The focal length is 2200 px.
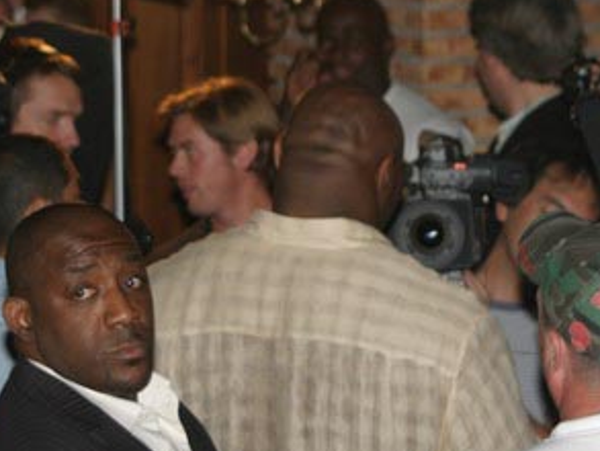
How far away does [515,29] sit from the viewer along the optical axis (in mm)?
6541

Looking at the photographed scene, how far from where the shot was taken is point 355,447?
4.43m

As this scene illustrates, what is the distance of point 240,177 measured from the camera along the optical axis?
6.33m

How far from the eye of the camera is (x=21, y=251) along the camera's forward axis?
4.07m

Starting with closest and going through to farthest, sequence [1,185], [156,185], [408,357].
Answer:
[408,357] < [1,185] < [156,185]

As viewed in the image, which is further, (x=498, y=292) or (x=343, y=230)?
(x=498, y=292)

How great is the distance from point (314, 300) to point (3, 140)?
1.37 m

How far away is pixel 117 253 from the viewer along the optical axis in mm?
4032

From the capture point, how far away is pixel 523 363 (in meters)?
5.40

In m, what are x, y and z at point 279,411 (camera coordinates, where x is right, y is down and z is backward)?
(-0.04, 0.38, -4.52)

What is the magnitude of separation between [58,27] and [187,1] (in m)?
2.28

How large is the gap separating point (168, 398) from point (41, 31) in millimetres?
3901

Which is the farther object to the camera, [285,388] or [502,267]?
[502,267]

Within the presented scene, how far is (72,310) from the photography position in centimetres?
397

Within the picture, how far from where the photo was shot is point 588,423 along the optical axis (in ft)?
10.9

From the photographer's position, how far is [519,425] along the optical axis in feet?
14.5

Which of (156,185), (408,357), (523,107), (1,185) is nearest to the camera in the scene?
(408,357)

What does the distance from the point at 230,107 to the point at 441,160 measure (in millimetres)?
1003

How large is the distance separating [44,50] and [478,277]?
6.03 ft

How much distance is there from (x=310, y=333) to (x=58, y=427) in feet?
2.82

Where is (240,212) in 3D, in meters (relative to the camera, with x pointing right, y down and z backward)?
(-0.17, -0.04, -6.32)

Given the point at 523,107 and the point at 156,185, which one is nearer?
the point at 523,107

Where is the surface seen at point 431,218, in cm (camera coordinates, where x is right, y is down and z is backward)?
(32, -2, -529)
